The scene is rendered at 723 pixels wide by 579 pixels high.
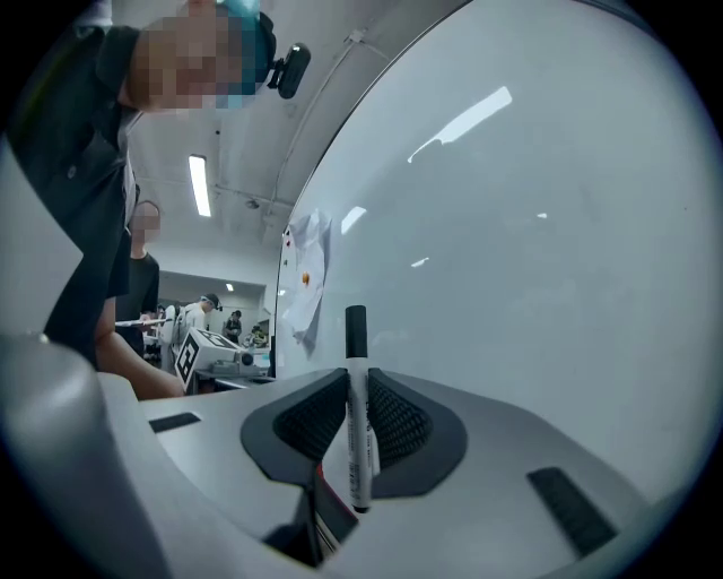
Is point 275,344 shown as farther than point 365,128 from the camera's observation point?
Yes

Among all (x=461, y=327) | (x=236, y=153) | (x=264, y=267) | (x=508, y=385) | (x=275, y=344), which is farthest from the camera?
(x=264, y=267)

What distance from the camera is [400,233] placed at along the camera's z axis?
16.7cm

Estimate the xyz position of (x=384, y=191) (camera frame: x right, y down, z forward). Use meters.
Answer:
(0.027, -0.118, 0.194)

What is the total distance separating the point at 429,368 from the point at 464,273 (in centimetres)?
7.9

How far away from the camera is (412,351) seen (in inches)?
5.53

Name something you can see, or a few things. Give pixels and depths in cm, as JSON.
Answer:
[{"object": "white whiteboard marker", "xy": [357, 407], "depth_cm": 10.0}]

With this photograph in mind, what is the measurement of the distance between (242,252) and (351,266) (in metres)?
3.220

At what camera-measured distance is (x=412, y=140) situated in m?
0.161

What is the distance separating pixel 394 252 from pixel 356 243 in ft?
0.252

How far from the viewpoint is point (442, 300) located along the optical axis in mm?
124

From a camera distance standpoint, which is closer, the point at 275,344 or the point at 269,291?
the point at 275,344

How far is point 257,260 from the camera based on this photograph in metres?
2.787

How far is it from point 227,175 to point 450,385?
8.491 ft

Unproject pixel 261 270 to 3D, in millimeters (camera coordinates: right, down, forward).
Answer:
(-1842, -298, 2843)

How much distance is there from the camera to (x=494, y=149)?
9.0 cm

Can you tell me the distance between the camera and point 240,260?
258.7cm

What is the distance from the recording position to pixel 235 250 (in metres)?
2.531
